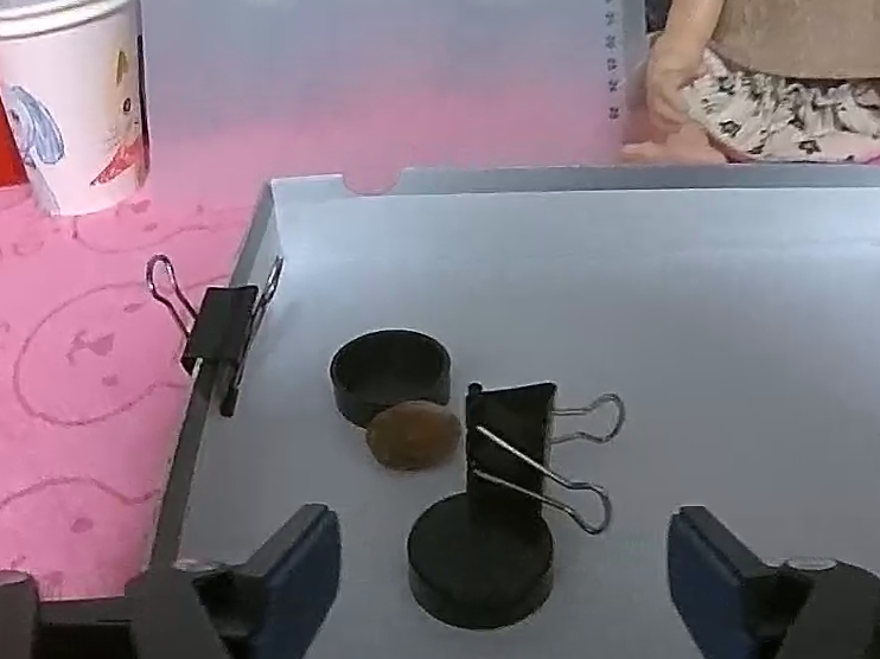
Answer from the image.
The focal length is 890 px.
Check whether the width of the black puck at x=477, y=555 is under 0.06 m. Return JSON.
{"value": true}
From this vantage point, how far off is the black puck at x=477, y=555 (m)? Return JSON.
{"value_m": 0.193}
